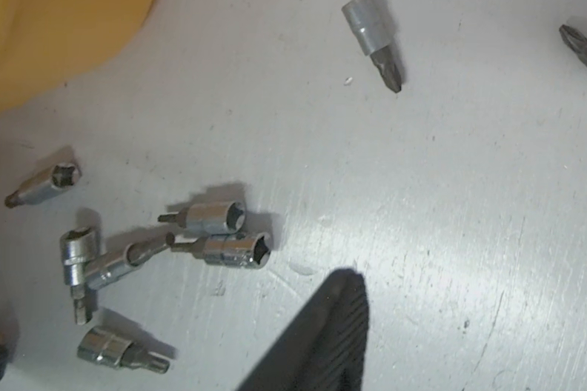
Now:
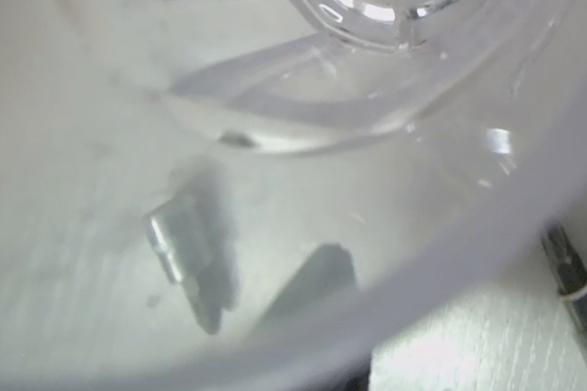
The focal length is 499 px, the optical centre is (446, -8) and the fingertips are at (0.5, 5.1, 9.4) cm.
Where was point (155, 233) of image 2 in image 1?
[350, 15]
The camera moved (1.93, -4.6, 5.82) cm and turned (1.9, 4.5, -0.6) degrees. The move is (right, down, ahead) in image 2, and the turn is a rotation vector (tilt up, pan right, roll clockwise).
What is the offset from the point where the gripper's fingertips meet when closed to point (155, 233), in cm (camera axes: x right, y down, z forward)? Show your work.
Same point in image 1: (350, 15)
Lens distortion: small
Corrected for the turn = (350, 15) rotated by (-1.9, -4.5, 0.6) degrees = (308, 31)
Parallax in y = 31 - 233 = -202 px
Pixels from centre = 31 - (-8) = 39 px
Depth = (focal length * move down - pixels from centre * move ahead) / parallax = (499 * (-4.6) - 39 * 5.82) / (-202) = (-2295.4 - 226.98) / (-202) = -2522.38 / (-202) = 12.5 cm
Right of the camera: about -7.3 cm
Down from the camera: about 5.7 cm
From the fingertips = (right, down, depth) - fingertips = (-7.3, 5.7, 12.5) - (0.5, 5.1, 9.4) = (-7.8, 0.6, 3.1) cm
Would closing now pinch that exact spot? no
